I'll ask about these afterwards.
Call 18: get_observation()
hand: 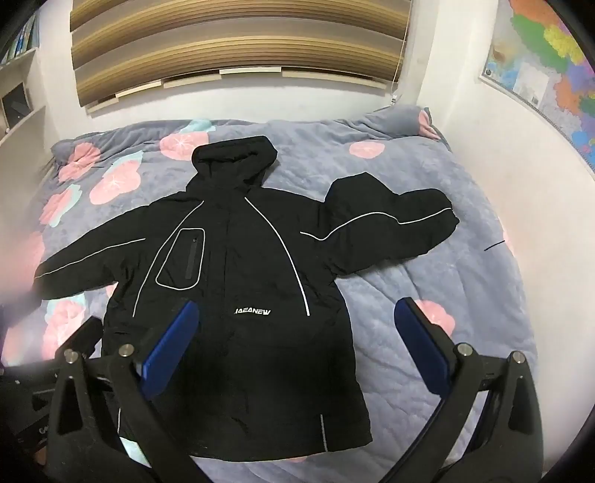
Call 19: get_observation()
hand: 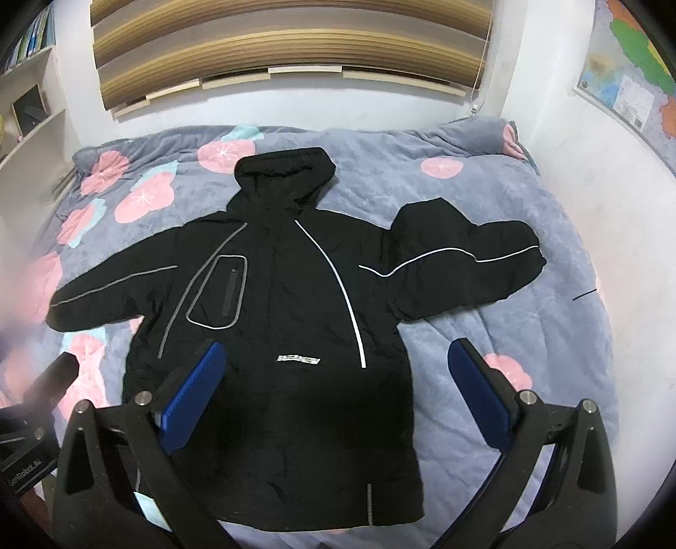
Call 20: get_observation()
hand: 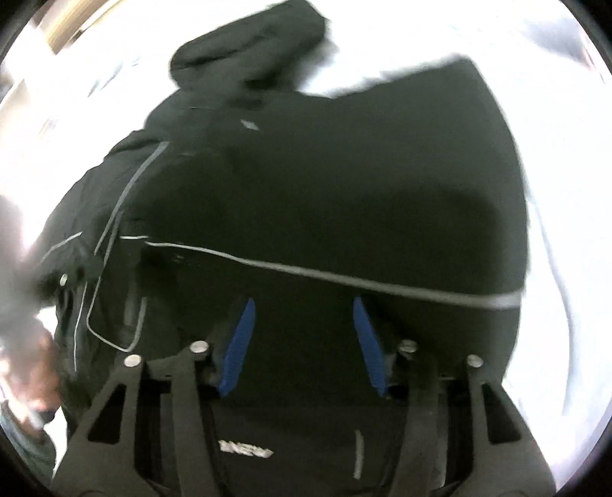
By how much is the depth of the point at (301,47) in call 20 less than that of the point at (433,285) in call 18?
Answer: 23.1 cm
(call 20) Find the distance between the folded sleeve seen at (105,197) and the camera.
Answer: 26.8 cm
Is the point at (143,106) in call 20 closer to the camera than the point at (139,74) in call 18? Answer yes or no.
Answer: Yes
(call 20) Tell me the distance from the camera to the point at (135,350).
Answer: 19.4 cm
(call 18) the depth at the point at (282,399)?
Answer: 31.7 cm
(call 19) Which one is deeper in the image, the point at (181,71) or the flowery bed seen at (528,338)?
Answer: The point at (181,71)
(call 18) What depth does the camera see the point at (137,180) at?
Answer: 65.5 cm
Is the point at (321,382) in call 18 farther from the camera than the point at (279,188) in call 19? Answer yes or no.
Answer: No
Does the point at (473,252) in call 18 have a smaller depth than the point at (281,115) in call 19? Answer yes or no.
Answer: Yes
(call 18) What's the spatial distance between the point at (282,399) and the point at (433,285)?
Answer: 41.0 cm
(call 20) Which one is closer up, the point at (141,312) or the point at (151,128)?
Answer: The point at (141,312)
